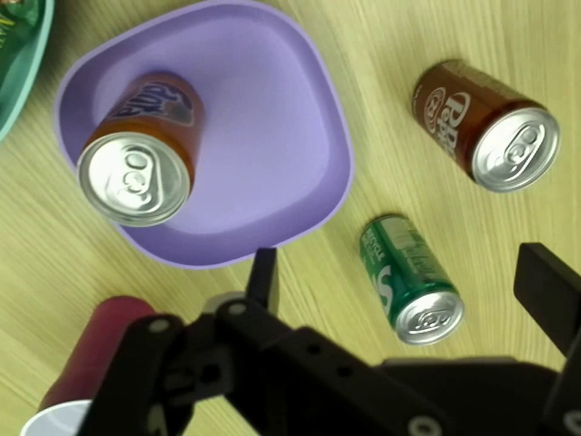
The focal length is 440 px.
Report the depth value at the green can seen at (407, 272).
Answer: 32.6 cm
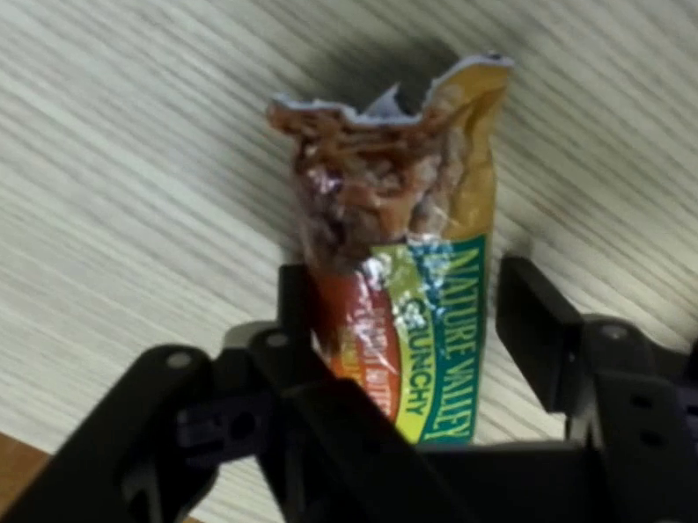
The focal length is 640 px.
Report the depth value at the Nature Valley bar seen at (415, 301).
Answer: 13.7 cm
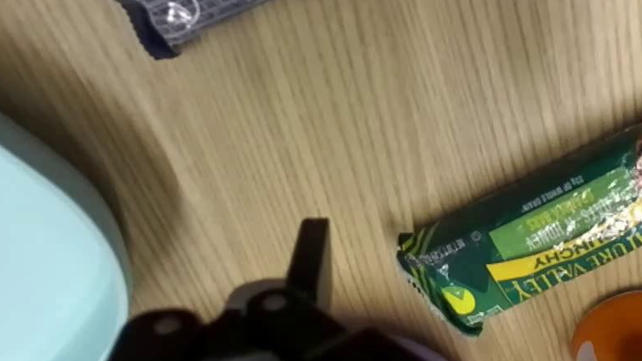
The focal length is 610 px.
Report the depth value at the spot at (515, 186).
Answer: 22.1 cm
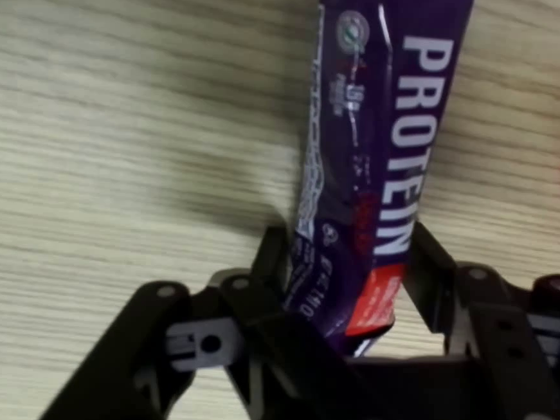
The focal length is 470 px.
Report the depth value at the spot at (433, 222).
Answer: 17.1 cm
